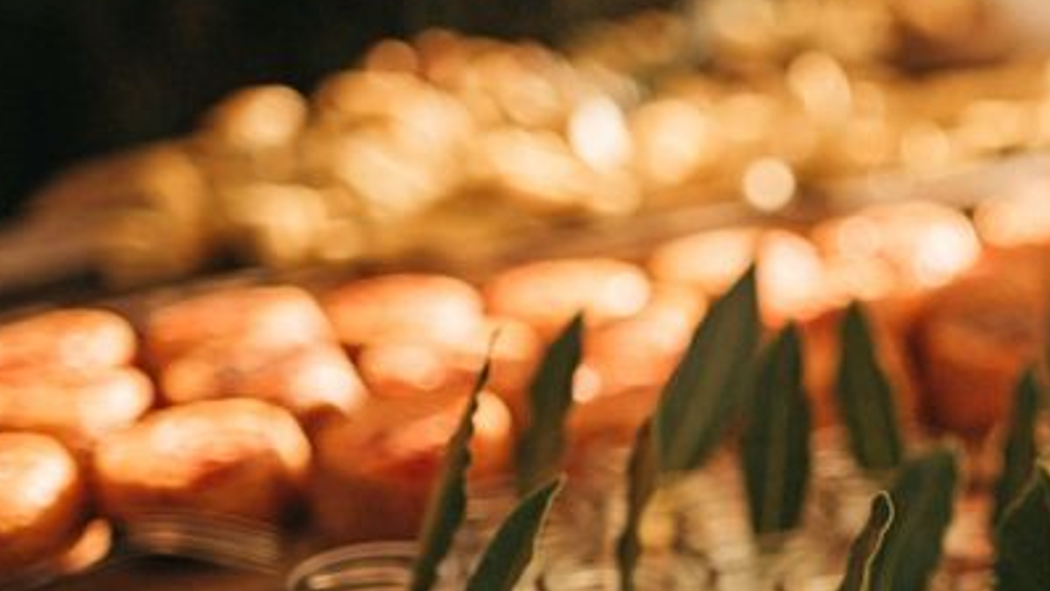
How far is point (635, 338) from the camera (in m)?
0.725
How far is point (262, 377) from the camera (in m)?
0.711
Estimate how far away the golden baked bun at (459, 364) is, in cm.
73.5
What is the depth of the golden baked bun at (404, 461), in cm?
64.4
